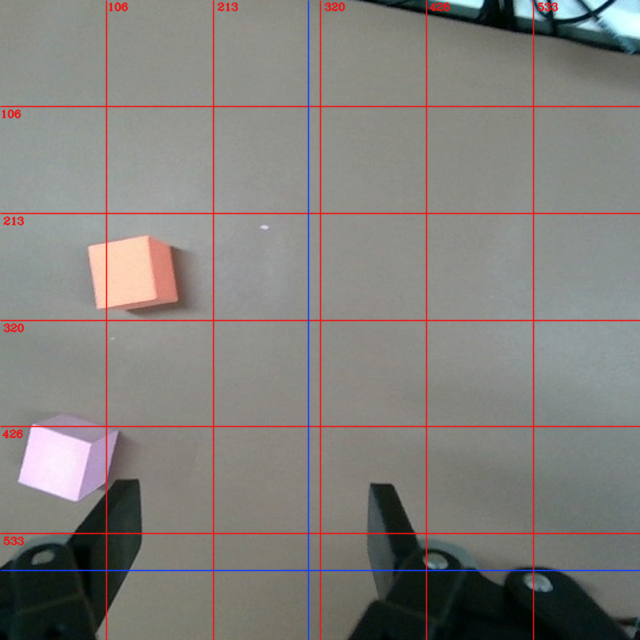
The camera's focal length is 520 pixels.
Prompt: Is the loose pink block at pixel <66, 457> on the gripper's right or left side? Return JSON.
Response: {"value": "left"}

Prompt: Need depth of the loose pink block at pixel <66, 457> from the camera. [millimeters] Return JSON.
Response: {"value_mm": 495}

